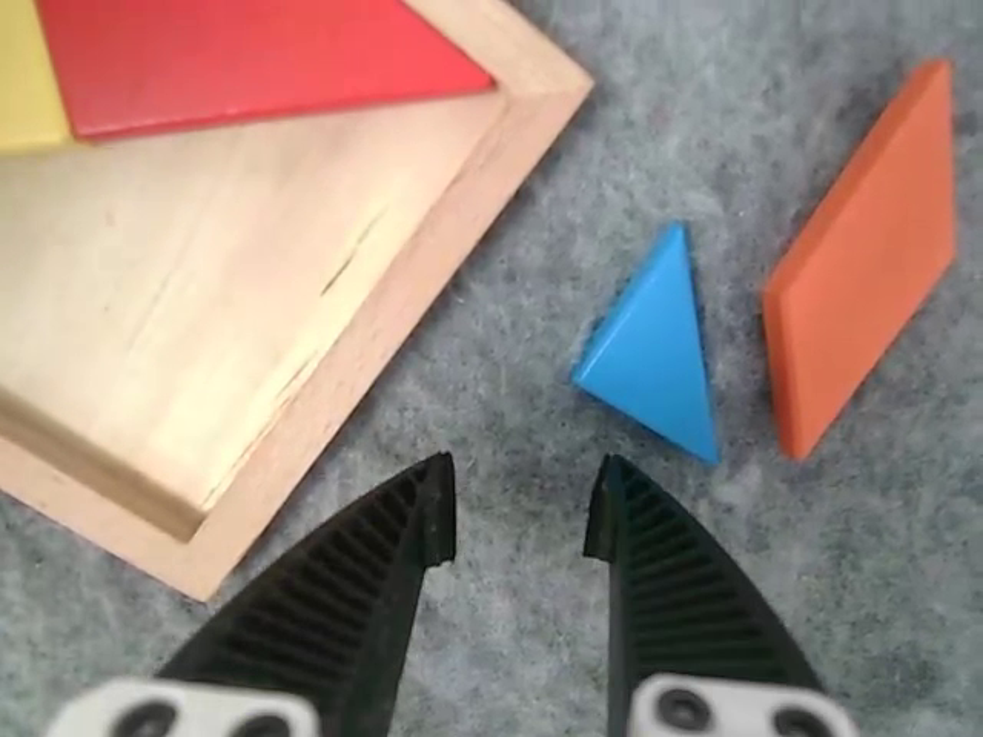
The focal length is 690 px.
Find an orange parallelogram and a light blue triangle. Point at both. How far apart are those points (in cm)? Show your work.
Orange parallelogram: at (862, 261), depth ≈ 12.5 cm
Light blue triangle: at (658, 349), depth ≈ 12.8 cm
Gap in the image plane ≈ 3.9 cm
Depth gap = 12.8 − 12.5 = 0.3 cm
Total distance = √(gap in the image plane² + depth gap²) = √(3.9² + 0.3²) = 3.9 cm
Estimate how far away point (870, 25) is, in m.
0.124
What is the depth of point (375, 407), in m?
0.136
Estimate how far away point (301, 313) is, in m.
0.129
